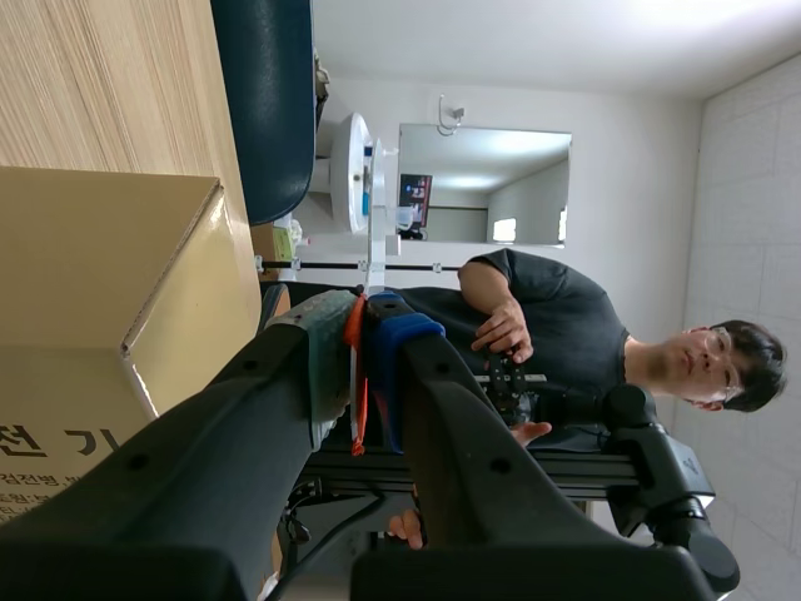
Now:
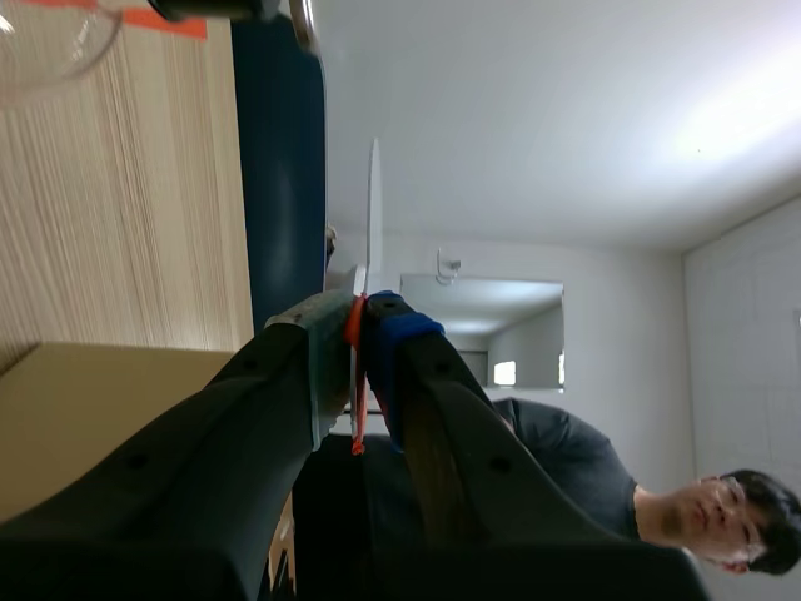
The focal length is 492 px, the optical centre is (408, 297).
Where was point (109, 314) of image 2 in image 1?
[58, 140]
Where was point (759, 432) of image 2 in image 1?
[751, 288]
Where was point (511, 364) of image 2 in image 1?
[511, 221]
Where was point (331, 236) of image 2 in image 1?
[322, 79]
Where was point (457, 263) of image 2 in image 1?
[460, 111]
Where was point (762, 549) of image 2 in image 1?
[740, 390]
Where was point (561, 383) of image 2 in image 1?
[561, 240]
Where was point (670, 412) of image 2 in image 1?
[666, 268]
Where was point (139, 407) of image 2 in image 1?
[93, 235]
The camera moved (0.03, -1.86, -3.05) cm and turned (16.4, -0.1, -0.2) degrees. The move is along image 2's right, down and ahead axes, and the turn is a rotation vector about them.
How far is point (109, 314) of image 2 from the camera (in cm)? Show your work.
In image 1: (58, 140)
Lens distortion: small
Without the rotation = (58, 140) rotated by (-16.4, 0.1, 0.2) degrees = (76, 285)
Disparity in x = 76 - 109 = -33 px
Pixels from centre = 76 - 408 = -332 px
Depth = (focal length * move right - pixels from centre * move ahead) / disparity = (492 * 0.03 - (-332) * (-3.05)) / (-33) = (14.76 - 1012.6) / (-33) = -997.84 / (-33) = 30.2 cm
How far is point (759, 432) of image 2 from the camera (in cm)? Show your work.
In image 1: (751, 288)
Lens distortion: small
Without the rotation = (751, 288) rotated by (-16.4, 0.1, 0.2) degrees = (765, 433)
Disparity in x = 765 - 759 = 6 px, too small to triangulate
Estimated depth ≈ 219.5 cm
